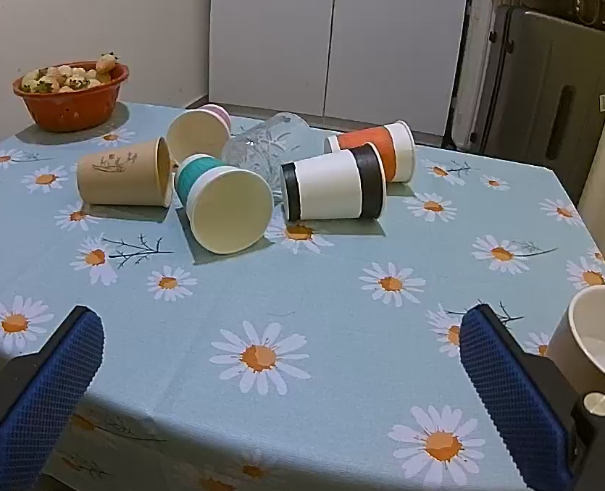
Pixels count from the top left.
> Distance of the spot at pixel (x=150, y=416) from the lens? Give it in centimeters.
25 centimeters
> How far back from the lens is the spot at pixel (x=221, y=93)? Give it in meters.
1.81 meters
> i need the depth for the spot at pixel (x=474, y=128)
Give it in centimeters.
142 centimeters
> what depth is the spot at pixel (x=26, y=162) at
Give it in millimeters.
490 millimeters
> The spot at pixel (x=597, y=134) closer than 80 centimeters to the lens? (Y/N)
N
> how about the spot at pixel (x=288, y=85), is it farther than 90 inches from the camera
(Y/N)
N
